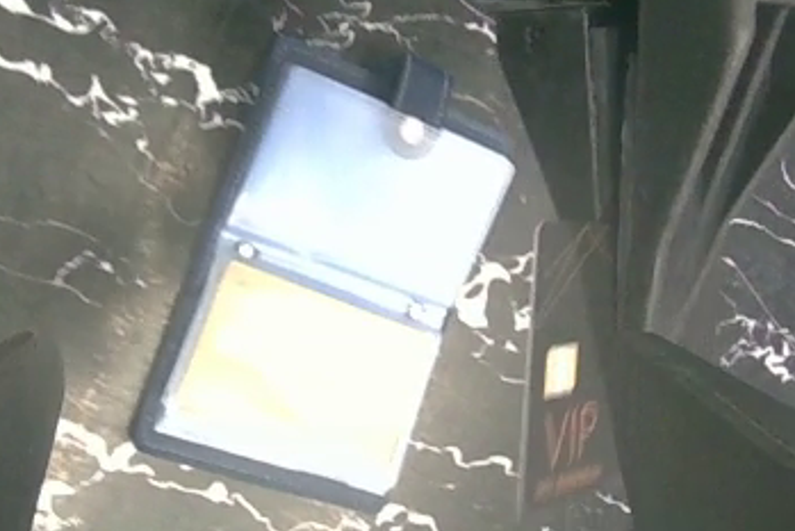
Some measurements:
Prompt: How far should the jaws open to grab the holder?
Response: About 0.099 m

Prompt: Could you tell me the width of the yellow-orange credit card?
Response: About 0.062 m

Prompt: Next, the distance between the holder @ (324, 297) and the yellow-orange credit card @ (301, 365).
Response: About 0.026 m

